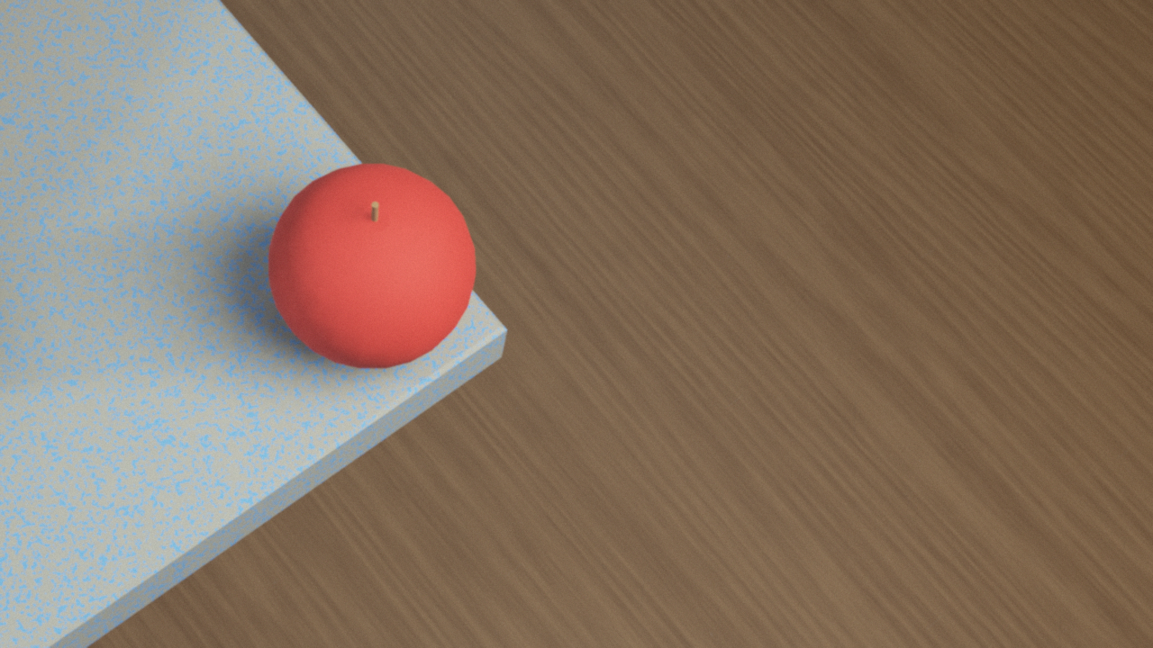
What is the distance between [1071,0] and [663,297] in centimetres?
68.9

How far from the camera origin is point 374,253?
1.928 feet

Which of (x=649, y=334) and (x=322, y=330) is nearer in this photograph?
(x=322, y=330)

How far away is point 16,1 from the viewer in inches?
27.50

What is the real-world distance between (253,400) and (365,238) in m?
0.089

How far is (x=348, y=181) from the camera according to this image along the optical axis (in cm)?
60.3

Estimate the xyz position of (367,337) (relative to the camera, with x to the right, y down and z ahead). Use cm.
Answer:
(-7.6, 0.5, 59.5)

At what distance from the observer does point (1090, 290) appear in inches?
72.38

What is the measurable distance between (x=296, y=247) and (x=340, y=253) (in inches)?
0.74

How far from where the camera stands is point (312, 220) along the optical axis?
59.5cm

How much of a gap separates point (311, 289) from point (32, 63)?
18.9 cm

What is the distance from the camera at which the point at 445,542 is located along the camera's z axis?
1.609 metres

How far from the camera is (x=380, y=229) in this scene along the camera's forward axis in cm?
59.0

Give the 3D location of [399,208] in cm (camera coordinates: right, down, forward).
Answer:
(-6.4, -4.2, 59.6)

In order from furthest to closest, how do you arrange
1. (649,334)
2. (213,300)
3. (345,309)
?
1. (649,334)
2. (213,300)
3. (345,309)

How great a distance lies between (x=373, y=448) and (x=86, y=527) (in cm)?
104.3

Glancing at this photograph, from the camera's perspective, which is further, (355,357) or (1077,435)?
(1077,435)

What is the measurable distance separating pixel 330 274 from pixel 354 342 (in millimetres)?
28

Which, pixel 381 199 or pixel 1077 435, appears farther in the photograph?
pixel 1077 435

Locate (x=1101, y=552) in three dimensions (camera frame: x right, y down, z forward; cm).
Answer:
(54.3, 23.6, 169.7)

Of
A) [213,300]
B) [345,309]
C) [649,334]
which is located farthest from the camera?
[649,334]

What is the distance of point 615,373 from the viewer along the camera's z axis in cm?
171.5

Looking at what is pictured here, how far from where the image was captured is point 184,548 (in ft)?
1.980
